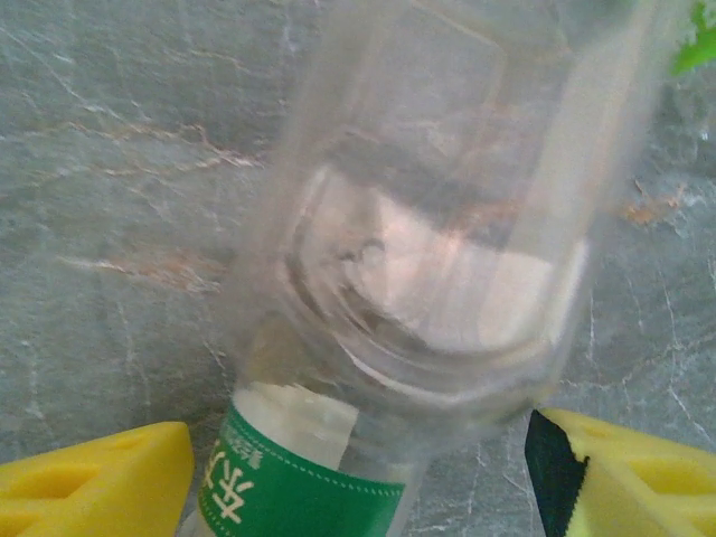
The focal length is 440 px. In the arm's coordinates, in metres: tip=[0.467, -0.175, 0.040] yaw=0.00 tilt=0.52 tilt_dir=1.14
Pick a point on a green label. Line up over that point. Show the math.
Green label: pixel (262, 491)
Going straight down, the gripper lands at: (358, 432)
Gap right in the picture ≈ -0.020 m
Gap up in the picture ≈ -0.004 m
Picture right, in the arm's axes = (cos(yaw), sin(yaw)) = (cos(0.00), sin(0.00)) = (1.000, 0.000)
Picture up, in the arm's axes = (-sin(yaw), cos(yaw)) = (0.000, 1.000)
Move = gap right · picture right + gap up · picture up = -0.020 · (1.000, 0.000) + (-0.004) · (0.000, 1.000) = (-0.020, -0.004) m
Goal = tip + move = (0.467, -0.175) + (-0.020, -0.004) = (0.447, -0.179) m
Distance to move = √((-0.020)² + (-0.004)²) = 0.02040 m
Lined up to begin with (within 0.02 m)? 0.02040 ≥ 0.02, so no
